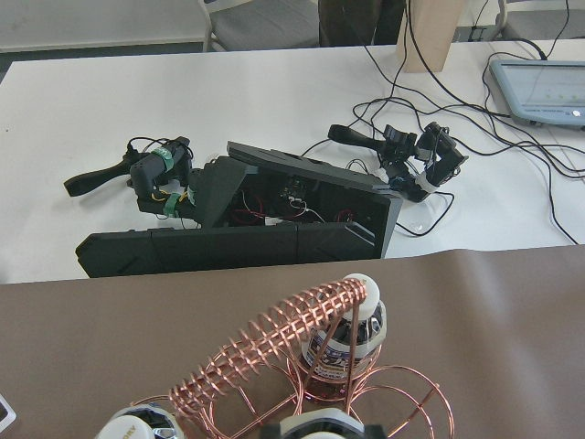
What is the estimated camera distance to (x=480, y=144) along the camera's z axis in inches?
34.13

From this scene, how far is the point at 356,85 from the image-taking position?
3.218 ft

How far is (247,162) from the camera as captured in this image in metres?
0.548

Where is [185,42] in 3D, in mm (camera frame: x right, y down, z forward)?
(-584, -972, 2302)

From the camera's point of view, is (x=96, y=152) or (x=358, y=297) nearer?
(x=358, y=297)

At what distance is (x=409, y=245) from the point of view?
71.3 cm

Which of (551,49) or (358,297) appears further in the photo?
(551,49)

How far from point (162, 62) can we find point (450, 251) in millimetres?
815

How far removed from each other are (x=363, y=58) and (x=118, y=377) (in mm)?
894

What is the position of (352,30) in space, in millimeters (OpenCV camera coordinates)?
(182, -585, 1299)

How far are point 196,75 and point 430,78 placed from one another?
552 mm

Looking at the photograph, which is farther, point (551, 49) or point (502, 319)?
point (551, 49)

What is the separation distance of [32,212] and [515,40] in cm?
119.0

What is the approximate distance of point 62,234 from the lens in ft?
2.354

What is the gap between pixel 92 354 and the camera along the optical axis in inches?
19.13

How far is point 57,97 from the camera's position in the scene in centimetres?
94.1

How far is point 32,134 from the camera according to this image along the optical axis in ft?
2.845

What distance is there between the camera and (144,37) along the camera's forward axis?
2.260m

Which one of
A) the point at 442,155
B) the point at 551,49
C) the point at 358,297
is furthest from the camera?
the point at 551,49

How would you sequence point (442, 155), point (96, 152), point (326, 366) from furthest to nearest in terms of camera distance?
point (96, 152)
point (442, 155)
point (326, 366)

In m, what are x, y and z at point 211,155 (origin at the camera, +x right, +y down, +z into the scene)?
(-0.160, -0.130, 0.837)

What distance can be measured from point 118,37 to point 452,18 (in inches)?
75.35

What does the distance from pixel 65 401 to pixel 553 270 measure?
2.009 ft
